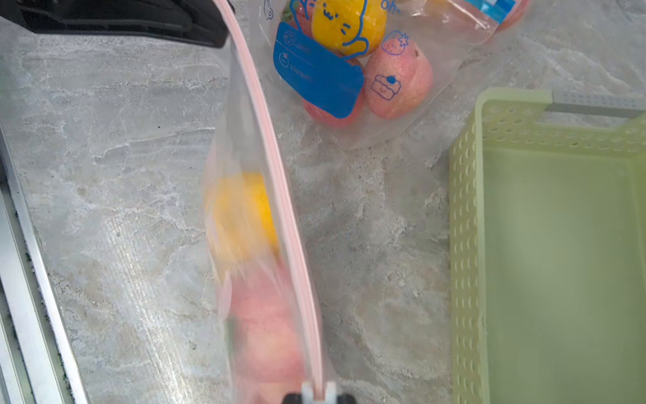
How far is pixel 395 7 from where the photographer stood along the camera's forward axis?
0.28m

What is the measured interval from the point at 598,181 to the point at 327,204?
0.29 meters

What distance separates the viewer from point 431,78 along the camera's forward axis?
30.8 centimetres

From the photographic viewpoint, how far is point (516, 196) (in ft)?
1.23

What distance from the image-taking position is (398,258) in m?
0.36

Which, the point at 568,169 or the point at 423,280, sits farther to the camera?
the point at 568,169

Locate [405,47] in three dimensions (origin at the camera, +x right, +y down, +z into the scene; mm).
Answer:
(64, -112, 286)

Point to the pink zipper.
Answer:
(271, 152)

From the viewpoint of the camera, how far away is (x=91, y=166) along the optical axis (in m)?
0.36

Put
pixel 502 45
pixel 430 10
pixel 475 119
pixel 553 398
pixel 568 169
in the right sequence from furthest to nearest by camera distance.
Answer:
pixel 502 45 → pixel 568 169 → pixel 553 398 → pixel 475 119 → pixel 430 10

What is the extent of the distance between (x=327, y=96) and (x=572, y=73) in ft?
0.97

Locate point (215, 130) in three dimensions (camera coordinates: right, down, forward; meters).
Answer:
(-0.109, -0.068, 0.373)

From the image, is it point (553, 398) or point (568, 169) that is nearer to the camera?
point (553, 398)

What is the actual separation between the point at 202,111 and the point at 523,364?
15.36 inches

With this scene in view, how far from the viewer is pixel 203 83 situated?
0.39m

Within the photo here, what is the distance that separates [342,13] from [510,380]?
0.34 m

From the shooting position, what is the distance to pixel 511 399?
1.087 ft

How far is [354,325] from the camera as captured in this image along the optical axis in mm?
339
